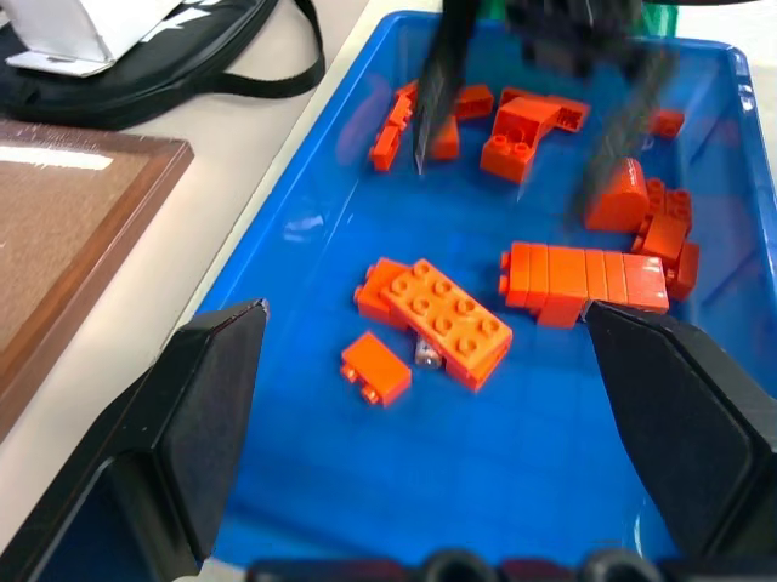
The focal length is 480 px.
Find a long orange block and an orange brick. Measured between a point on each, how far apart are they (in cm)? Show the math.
Long orange block: pixel (459, 327), depth: about 21.6 cm
Orange brick: pixel (646, 285), depth: about 21.9 cm
Offset in the image plane: about 8.8 cm
Depth offset = 21.9 - 21.6 = 0.3 cm
Straight-line distance = sqrt(offset in the image plane^2 + depth offset^2) = sqrt(8.8^2 + 0.3^2) = 8.8 cm
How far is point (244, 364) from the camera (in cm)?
8.7
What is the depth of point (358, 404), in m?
0.22
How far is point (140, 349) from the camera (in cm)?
24.4
